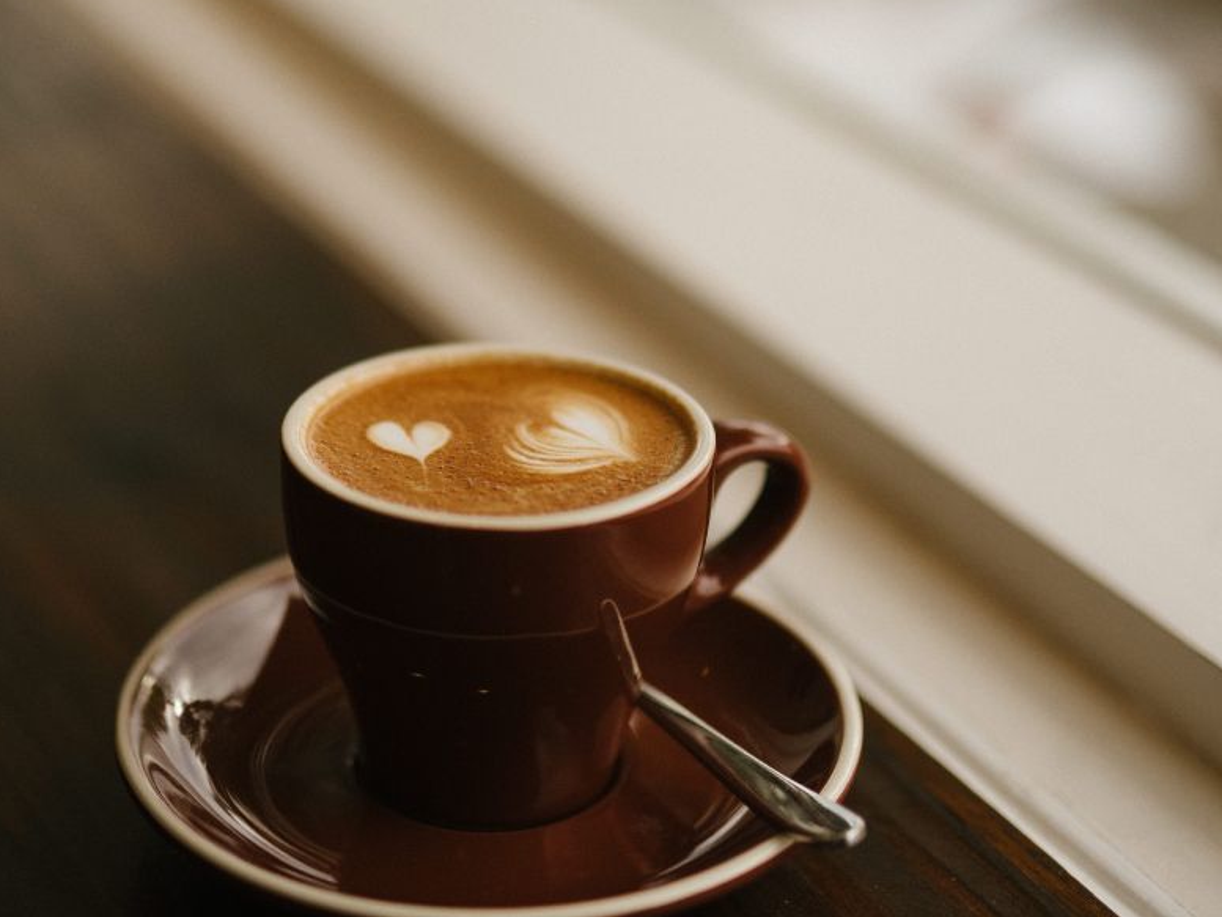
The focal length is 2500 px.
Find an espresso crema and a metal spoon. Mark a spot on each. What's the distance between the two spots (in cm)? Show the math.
Espresso crema: pixel (499, 434), depth ≈ 52.3 cm
Metal spoon: pixel (733, 757), depth ≈ 49.2 cm
Gap across the image ≈ 7.7 cm
Depth gap = 52.3 - 49.2 = 3.1 cm
Distance = sqrt(gap across the image^2 + depth gap^2) = sqrt(7.7^2 + 3.1^2) = 8.3 cm
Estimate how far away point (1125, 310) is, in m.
0.714
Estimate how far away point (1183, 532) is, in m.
0.598
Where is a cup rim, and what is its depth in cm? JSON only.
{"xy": [493, 522], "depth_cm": 47.9}
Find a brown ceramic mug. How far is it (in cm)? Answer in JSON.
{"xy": [510, 600], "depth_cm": 48.3}
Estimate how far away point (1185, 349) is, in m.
0.690
